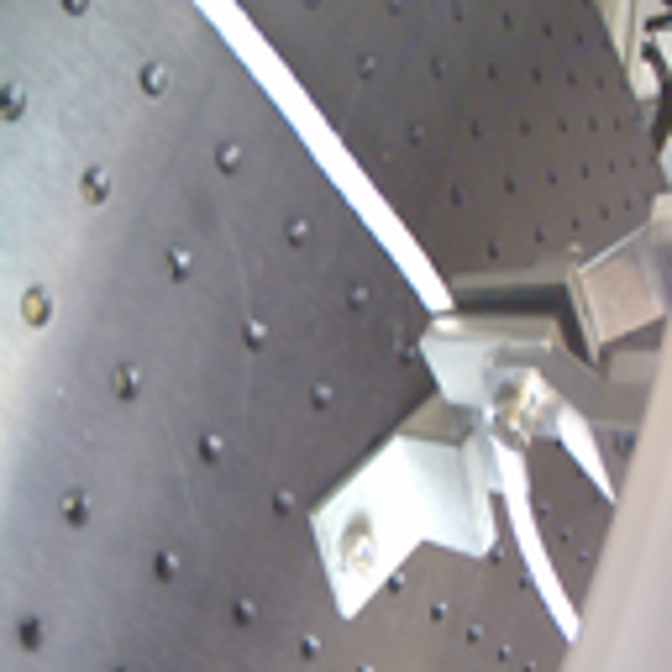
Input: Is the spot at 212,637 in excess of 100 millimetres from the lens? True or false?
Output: True
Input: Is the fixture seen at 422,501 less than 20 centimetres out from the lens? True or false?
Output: True
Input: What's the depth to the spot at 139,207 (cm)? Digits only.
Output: 12.1
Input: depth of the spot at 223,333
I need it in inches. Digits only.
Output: 5.3
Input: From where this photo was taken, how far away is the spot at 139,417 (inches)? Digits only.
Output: 4.8
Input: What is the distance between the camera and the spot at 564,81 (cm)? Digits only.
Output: 24.0
